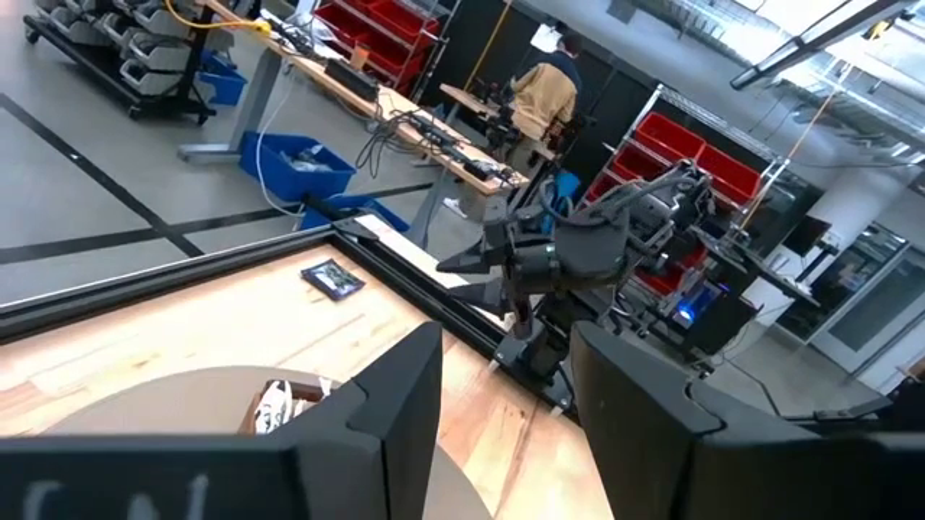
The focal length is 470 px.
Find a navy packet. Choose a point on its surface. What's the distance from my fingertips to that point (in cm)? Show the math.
Where the fingertips would meet: pixel (509, 345), depth ≈ 11.0 cm
Navy packet: pixel (333, 278), depth ≈ 63.4 cm
Forward = object depth - fingertip depth = 63.4 - 11.0 = 52.4 cm
Right of the fingertips ≈ -19.0 cm
Down from the fingertips ≈ 0.0 cm
Straight-line distance = sqrt(forward^2 + right^2 + down^2) = sqrt(52.4^2 + (-19.0)^2 + 0.0^2) = 55.7 cm
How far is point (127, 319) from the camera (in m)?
0.415
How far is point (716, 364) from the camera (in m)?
3.714
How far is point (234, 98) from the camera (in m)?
3.218
